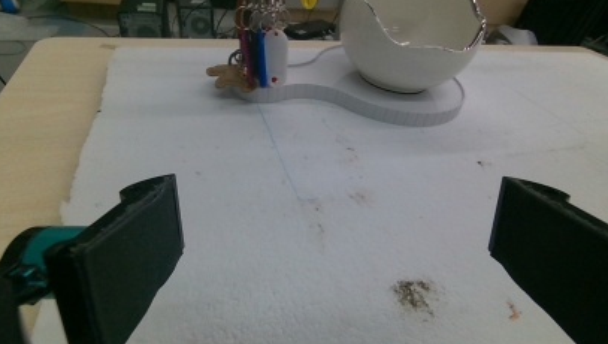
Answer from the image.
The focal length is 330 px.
the point at (248, 238) z-depth - 190 millimeters
the point at (277, 259) depth from viewpoint - 182 millimeters
the point at (320, 259) z distance from camera - 185 millimeters
the point at (272, 323) vs the point at (123, 106) nearer - the point at (272, 323)
nearer item, the point at (96, 198) vs the point at (230, 127) - the point at (96, 198)
distance between the point at (230, 127) and the point at (96, 198) - 111 millimeters
